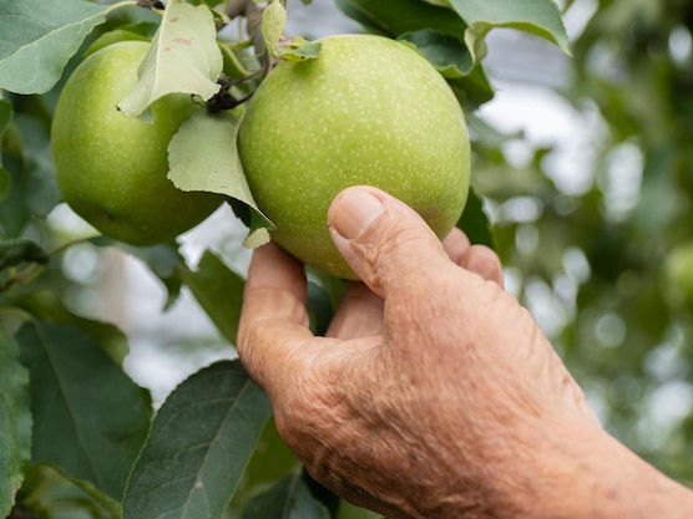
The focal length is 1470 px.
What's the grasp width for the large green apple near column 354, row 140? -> 3.4in
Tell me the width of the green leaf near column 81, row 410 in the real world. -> 1.8in
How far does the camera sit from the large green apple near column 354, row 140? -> 20.5in
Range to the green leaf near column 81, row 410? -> 23.9in
